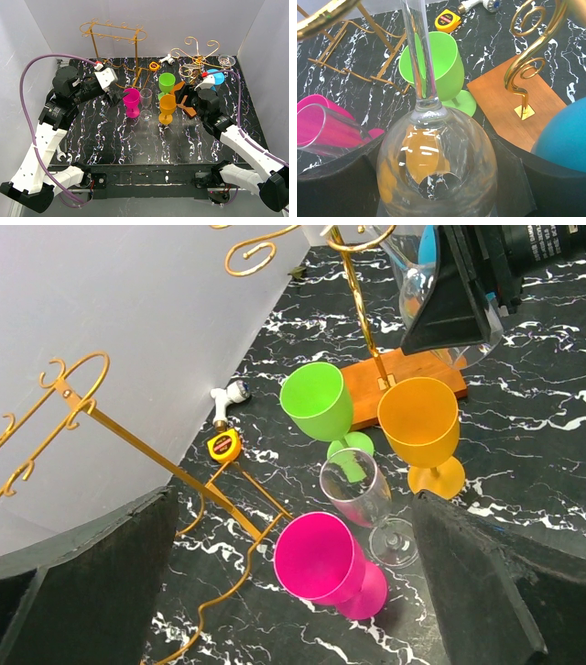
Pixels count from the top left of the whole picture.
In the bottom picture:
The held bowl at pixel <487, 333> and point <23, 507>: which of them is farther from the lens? point <23, 507>
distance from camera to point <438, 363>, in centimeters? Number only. 60
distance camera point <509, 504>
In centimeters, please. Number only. 48
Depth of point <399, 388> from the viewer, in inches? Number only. 17
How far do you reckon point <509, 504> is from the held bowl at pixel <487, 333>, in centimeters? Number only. 27
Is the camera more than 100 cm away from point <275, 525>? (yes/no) no
